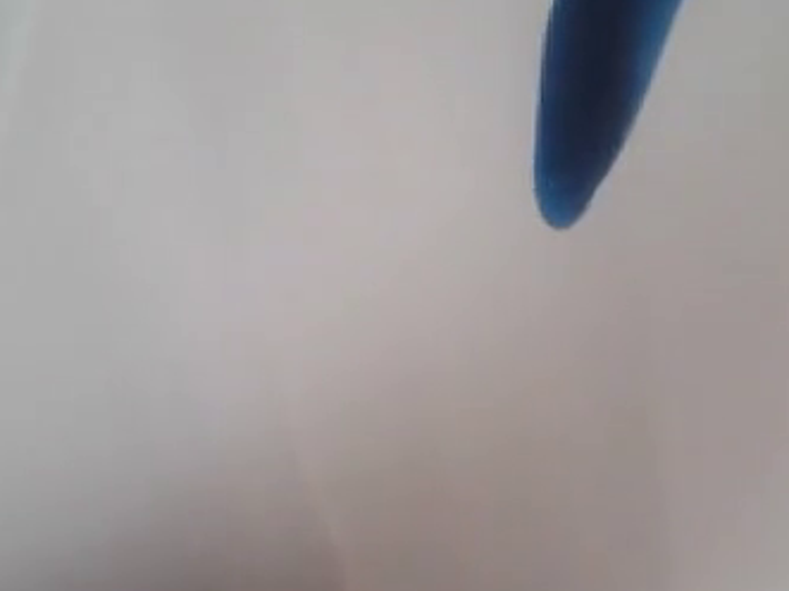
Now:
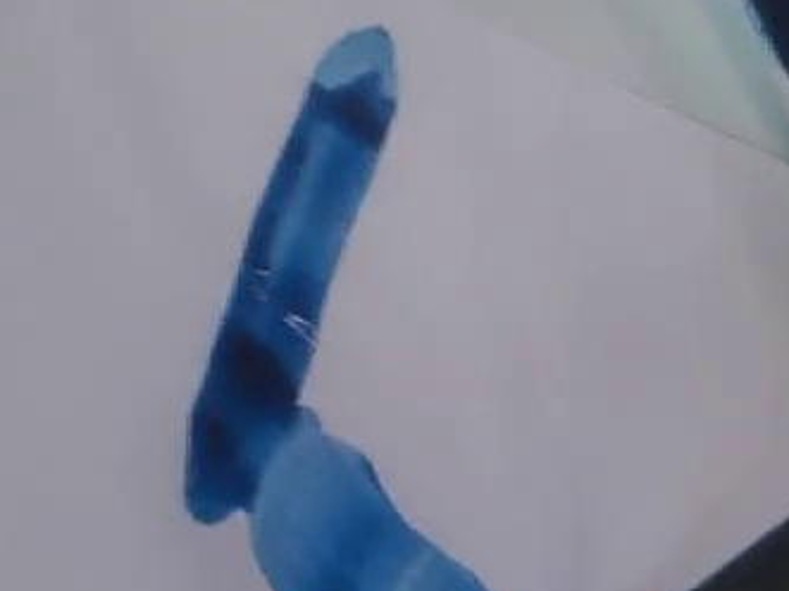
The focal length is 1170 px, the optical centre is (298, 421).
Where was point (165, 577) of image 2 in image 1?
[461, 313]
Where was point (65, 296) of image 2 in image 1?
out of view
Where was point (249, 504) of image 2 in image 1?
[575, 209]
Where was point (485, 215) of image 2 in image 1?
out of view
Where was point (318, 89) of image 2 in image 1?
out of view
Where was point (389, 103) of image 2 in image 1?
out of view
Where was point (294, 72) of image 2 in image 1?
out of view
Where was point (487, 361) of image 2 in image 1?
out of view
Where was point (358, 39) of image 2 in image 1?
out of view
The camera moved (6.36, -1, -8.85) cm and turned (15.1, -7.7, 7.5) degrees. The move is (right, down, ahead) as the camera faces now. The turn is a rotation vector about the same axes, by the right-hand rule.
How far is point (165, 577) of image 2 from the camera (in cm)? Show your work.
Match in image 1: (461, 313)
Lens distortion: small
Corrected for the turn = (461, 313) rotated by (-15.1, 7.7, -7.5) degrees = (632, 593)
Parallax in x = 632 - 165 = 467 px
Pixels from centre = 632 - 298 = 334 px
Depth = (focal length × move right - pixels from centre × move ahead) / parallax = (1170 × 6.36 - 334 × (-8.85)) / 467 = (7441.2 - (-2955.9)) / 467 = 10397.1 / 467 = 22.3 cm
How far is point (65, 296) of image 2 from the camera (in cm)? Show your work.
Match in image 1: out of view, so can't triangulate
Depth by eye ≈ 22.1 cm
